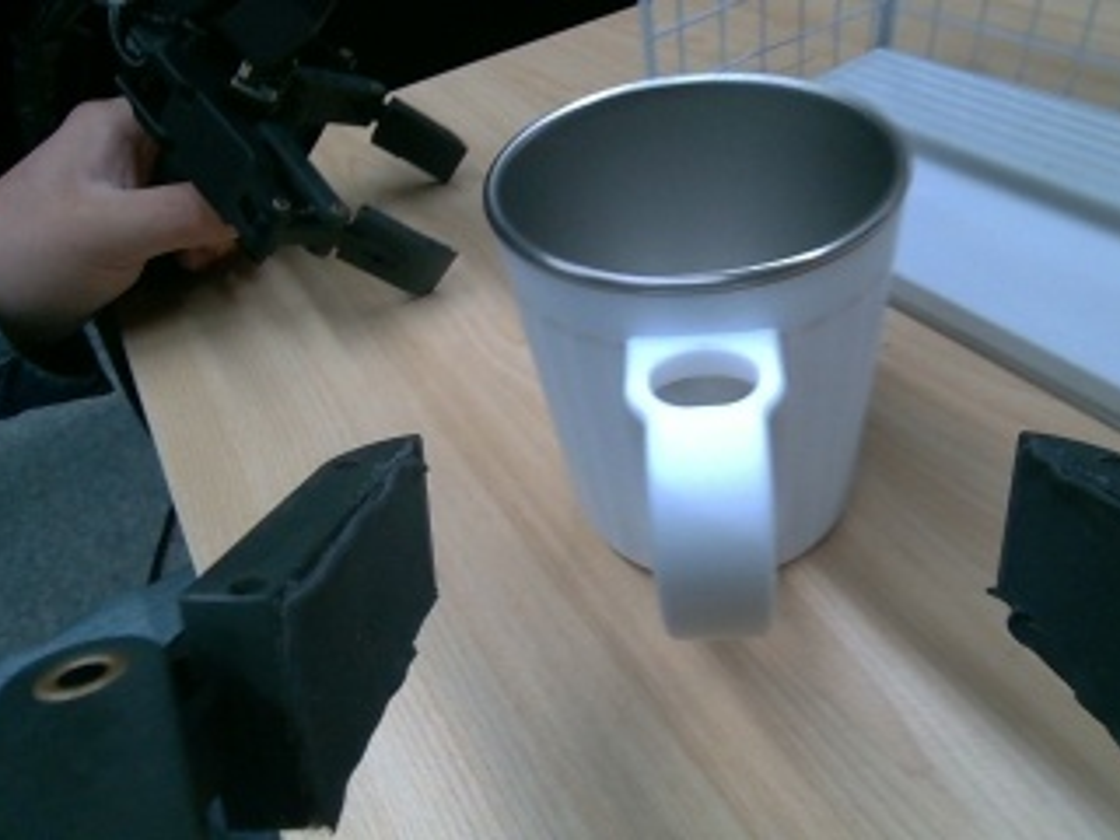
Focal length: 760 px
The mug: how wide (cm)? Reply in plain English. The estimated width of the mug is 7.3 cm.
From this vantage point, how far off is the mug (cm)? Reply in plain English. The mug lies at roughly 19.4 cm from the camera.
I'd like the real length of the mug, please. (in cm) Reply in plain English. In real life, the mug is about 12.0 cm long.
